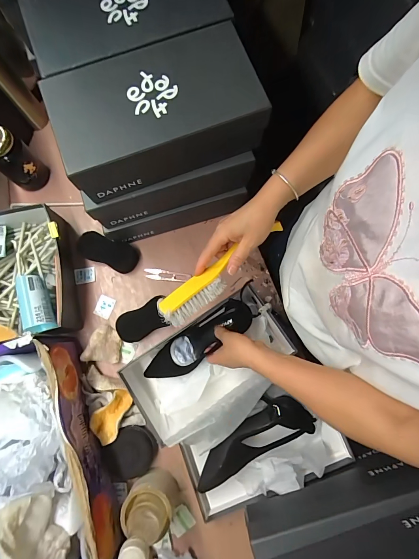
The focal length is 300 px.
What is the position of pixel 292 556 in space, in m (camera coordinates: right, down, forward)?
(0.110, 0.365, 0.394)

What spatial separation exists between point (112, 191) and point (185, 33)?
0.254 meters

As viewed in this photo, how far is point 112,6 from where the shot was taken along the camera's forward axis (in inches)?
17.60

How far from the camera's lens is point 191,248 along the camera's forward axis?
679 millimetres

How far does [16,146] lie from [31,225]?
16.0 centimetres

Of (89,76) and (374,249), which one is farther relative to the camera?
(89,76)

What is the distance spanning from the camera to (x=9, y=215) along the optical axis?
0.625m

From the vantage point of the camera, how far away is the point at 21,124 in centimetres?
68.7

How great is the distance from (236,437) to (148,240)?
441 millimetres

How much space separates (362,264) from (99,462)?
0.563m

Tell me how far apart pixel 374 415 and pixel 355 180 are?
26.6 cm

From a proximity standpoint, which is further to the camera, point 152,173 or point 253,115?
point 152,173

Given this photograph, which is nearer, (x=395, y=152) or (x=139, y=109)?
(x=395, y=152)

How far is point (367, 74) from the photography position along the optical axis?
0.309 metres

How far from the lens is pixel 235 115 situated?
1.341 ft

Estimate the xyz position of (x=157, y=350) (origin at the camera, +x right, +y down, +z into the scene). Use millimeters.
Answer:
(-105, 144, 606)

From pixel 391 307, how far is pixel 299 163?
242 millimetres

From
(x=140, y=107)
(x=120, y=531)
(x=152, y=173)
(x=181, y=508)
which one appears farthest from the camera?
(x=181, y=508)

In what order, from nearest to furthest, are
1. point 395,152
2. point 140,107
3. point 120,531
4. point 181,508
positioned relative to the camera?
point 395,152 < point 140,107 < point 120,531 < point 181,508

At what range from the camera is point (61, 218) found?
0.665 meters

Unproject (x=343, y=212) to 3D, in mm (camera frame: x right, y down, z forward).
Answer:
(132, -65, 293)

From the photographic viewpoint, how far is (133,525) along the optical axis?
1.613 ft

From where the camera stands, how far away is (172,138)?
0.408 metres
